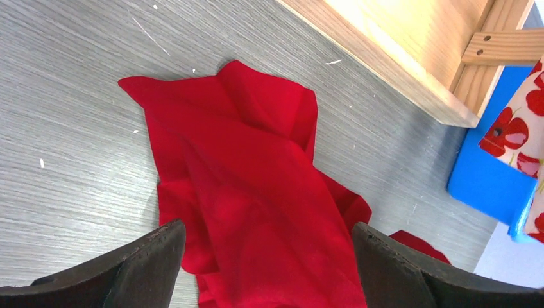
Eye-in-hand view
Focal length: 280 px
How far is it from the surface at x=25, y=278 over to the surface at x=392, y=72? Use a full sentence.
=> The actual distance between the surface at x=25, y=278 and the surface at x=392, y=72 is close to 40.5 centimetres.
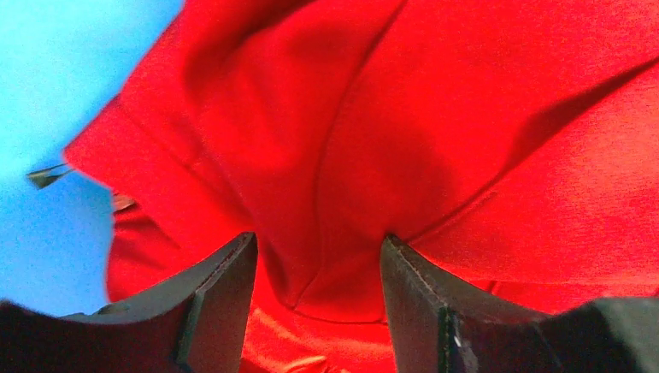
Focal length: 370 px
How far is it from the surface at x=265, y=343 over to the surface at x=100, y=77? Use a full sentence.
=> The actual distance between the surface at x=265, y=343 and the surface at x=100, y=77 is close to 13.7 centimetres.
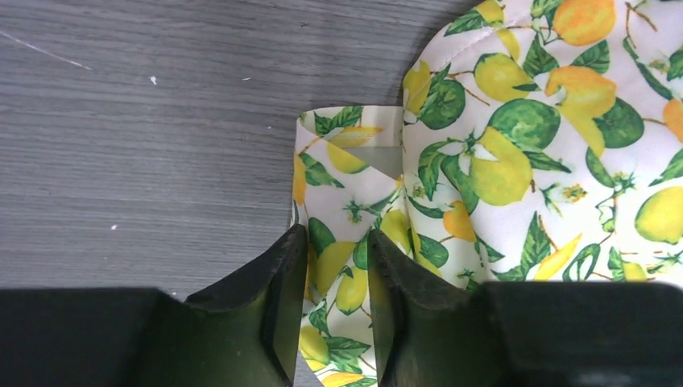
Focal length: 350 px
How far is it from the surface at x=414, y=234 over to the surface at x=346, y=37? Use a full sentence.
=> The actual distance between the surface at x=414, y=234 and the surface at x=346, y=37 is close to 8.6 centimetres.
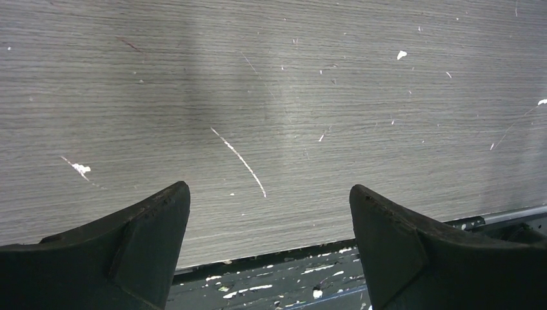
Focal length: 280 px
How far is it from the surface at x=18, y=207 over to the surface at x=374, y=117? Use a full sentence.
=> The actual distance between the surface at x=18, y=207 and the surface at x=374, y=117 is close to 29.3 centimetres.
